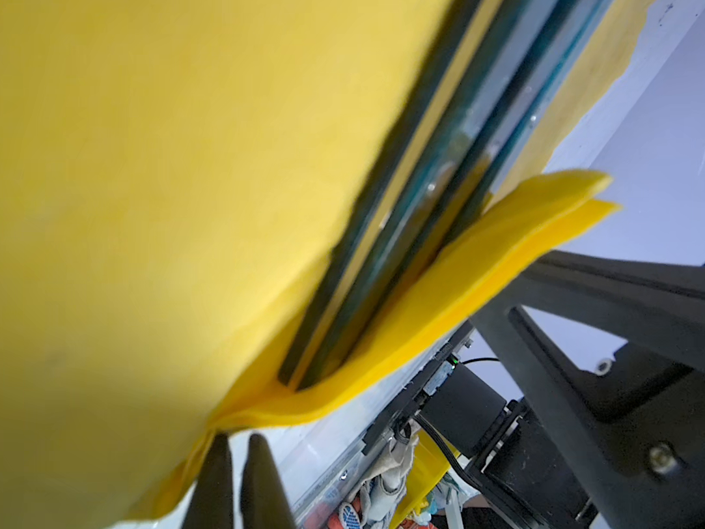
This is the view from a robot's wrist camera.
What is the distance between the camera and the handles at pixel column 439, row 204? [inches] around 3.3 in
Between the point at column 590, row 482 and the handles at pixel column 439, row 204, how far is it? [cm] around 10.5 cm
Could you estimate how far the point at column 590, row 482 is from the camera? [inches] around 5.9 in
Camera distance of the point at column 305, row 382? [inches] around 3.8 in
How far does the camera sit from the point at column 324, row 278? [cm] around 8.2 cm
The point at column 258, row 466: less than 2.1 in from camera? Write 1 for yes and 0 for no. 0
